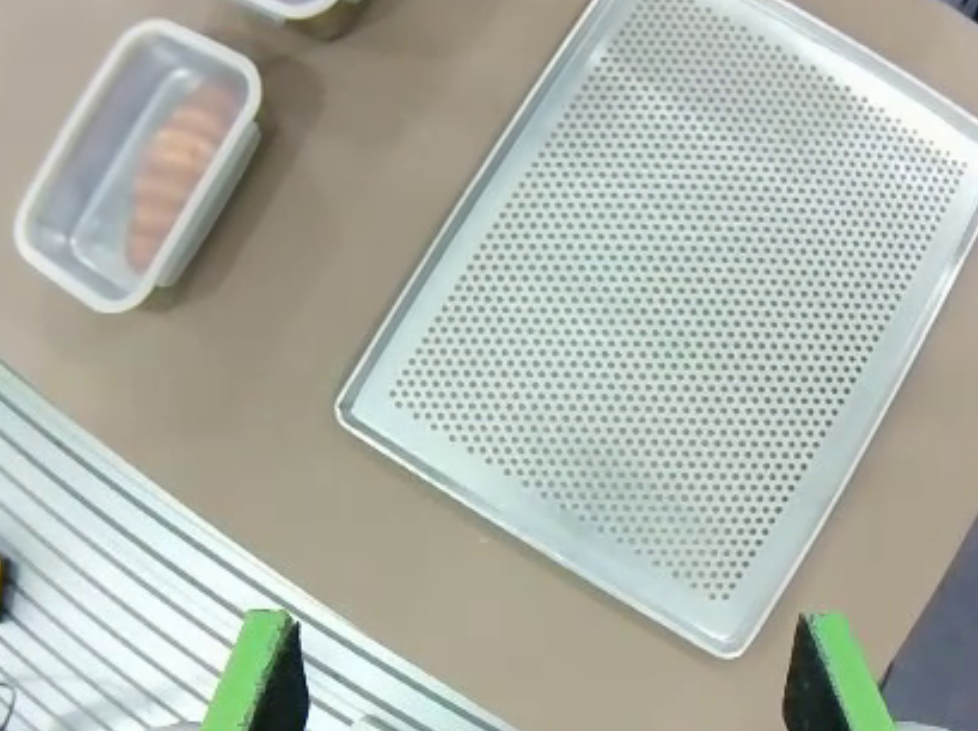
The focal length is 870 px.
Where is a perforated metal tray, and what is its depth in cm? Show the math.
Position in the image: (685, 275)
Endpoints: (483, 166), (885, 412)
Size in pixels = √((885 - 483)² + (412 - 166)²) = 471 px
Real size ≈ 31.0 cm
Depth = focal length × real size / size in pixels = 870 × 31.0 / 471 = 57.3 cm
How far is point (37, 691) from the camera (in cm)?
70.2
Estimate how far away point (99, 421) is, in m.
0.571
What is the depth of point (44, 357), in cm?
57.7
